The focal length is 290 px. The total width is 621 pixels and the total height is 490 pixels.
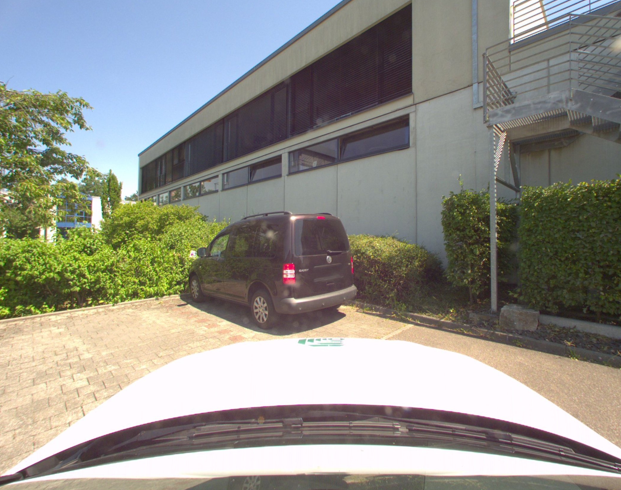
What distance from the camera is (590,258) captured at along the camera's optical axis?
3.81 meters

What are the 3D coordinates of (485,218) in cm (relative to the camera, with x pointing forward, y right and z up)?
(484, 298, 46)

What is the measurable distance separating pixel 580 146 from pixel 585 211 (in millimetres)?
2761

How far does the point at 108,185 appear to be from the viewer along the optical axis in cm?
3042

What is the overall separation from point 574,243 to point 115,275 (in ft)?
27.6

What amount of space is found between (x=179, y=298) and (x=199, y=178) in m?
13.0

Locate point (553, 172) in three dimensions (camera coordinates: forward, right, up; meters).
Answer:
(5.69, 4.95, 1.47)

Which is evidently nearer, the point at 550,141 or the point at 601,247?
the point at 601,247

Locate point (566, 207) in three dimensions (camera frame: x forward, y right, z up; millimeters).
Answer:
(3816, 3485, 508)

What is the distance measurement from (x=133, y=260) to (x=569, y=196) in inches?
330

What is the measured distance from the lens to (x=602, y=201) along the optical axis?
11.9ft

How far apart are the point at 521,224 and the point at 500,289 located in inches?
79.7

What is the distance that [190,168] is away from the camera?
64.7ft

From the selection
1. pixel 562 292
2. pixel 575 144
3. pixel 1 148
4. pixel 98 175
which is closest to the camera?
pixel 562 292

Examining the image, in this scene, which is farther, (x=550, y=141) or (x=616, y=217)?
(x=550, y=141)

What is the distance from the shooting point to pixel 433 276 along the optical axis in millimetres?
6506

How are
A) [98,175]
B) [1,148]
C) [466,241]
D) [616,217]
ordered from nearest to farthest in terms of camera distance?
[616,217] < [466,241] < [1,148] < [98,175]

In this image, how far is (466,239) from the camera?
4.85m

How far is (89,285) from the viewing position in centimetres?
605

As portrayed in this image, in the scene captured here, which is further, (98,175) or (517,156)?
(98,175)

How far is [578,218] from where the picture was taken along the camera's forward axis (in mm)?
3718

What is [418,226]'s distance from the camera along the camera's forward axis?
7.79 m

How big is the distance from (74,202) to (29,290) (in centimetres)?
356
